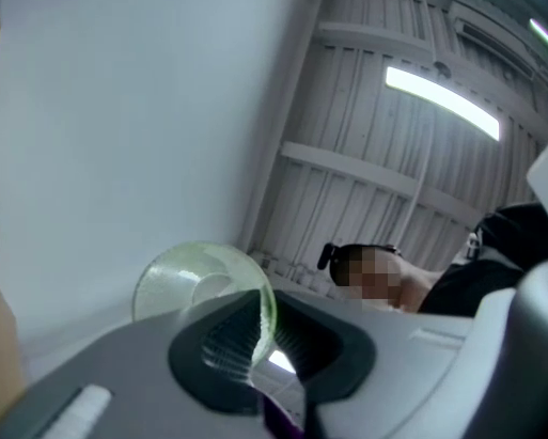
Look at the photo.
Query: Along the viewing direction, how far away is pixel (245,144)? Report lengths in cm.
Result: It's 109.8 centimetres away.
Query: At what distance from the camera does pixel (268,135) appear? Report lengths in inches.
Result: That's 52.1 inches.
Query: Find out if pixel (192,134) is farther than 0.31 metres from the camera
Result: yes
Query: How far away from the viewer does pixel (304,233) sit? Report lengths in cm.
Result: Roughly 172.0 centimetres from the viewpoint.
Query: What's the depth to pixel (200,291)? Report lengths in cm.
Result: 11.9 centimetres, roughly.
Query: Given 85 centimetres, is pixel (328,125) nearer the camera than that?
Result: no
